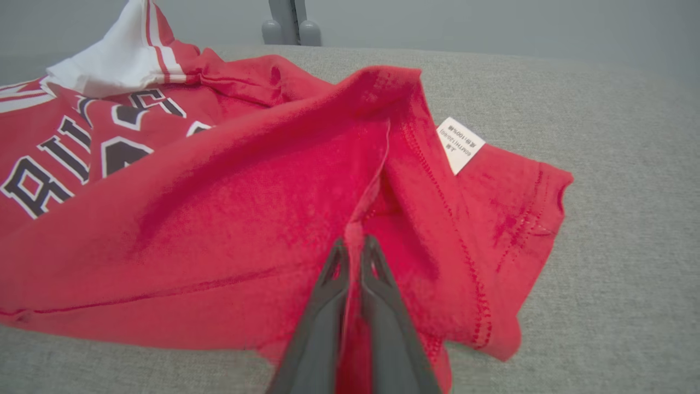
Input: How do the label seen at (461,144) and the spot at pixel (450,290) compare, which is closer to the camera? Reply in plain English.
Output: Of the label seen at (461,144) and the spot at pixel (450,290), the shallower in depth is the spot at pixel (450,290).
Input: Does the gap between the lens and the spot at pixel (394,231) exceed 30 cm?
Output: No
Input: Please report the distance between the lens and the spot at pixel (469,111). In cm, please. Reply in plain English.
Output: In this image, the depth of the spot at pixel (469,111) is roughly 19.4 cm.
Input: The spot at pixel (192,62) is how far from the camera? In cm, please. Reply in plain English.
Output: The depth at the spot at pixel (192,62) is 18.8 cm.
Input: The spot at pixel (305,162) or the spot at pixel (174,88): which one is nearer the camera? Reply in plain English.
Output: Of the spot at pixel (174,88) and the spot at pixel (305,162), the one nearer the lens is the spot at pixel (305,162).
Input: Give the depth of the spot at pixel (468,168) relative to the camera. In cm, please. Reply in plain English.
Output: The spot at pixel (468,168) is at a depth of 15.4 cm.
